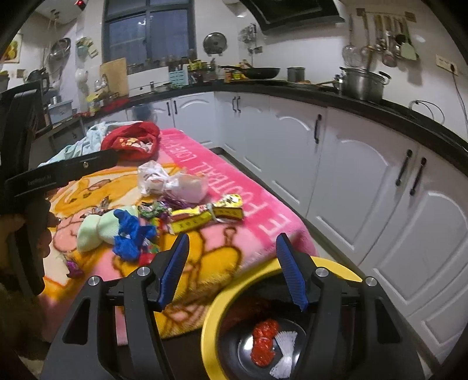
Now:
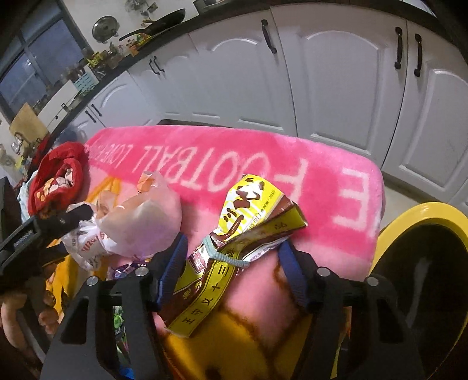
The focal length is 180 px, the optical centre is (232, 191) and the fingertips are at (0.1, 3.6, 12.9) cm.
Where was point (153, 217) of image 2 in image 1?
[197, 187]
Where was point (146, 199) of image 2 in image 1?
[199, 180]
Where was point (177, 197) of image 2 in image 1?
[207, 189]
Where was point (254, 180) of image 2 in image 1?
[238, 196]
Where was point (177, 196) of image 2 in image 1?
[207, 189]
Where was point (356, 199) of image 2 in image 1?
[275, 225]
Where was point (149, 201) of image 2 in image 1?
[200, 181]
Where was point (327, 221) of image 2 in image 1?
[256, 224]
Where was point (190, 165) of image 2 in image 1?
[220, 182]
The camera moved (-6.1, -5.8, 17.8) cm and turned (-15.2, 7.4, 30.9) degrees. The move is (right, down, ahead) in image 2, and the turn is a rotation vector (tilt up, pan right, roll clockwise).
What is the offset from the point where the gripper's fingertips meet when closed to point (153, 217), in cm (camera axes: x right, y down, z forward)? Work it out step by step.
In image 1: (197, 187)
Lens distortion: small
Without the rotation = (197, 187) rotated by (15.2, -7.4, -30.9) degrees = (162, 166)
Parallax in y = 166 − 217 = -51 px
Pixels from centre = 166 − 191 = -25 px
Depth = (focal length × move down − pixels from centre × move ahead) / parallax = (180 × (-5.8) − (-25) × 17.8) / (-51) = (-1044 − (-445)) / (-51) = -599 / (-51) = 11.7 cm
Right of the camera ≈ -5.6 cm
Down from the camera ≈ 1.8 cm
From the fingertips = (right, down, depth) − fingertips = (-5.6, 1.8, 11.7) − (0.1, 3.6, 12.9) = (-5.7, -1.8, -1.2) cm
If I closed now, would that point be between the fingertips? no
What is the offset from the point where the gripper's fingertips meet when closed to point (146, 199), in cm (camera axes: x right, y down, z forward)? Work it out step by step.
In image 1: (199, 180)
Lens distortion: small
Without the rotation = (199, 180) rotated by (15.2, -7.4, -30.9) degrees = (159, 158)
Parallax in y = 158 − 199 = -41 px
Pixels from centre = 158 − 191 = -33 px
Depth = (focal length × move down − pixels from centre × move ahead) / parallax = (180 × (-5.8) − (-33) × 17.8) / (-41) = (-1044 − (-587.4)) / (-41) = -456.6 / (-41) = 11.1 cm
Right of the camera ≈ -5.8 cm
Down from the camera ≈ 0.5 cm
From the fingertips = (right, down, depth) − fingertips = (-5.8, 0.5, 11.1) − (0.1, 3.6, 12.9) = (-5.9, -3.1, -1.8) cm
If I closed now, would that point be between the fingertips? no
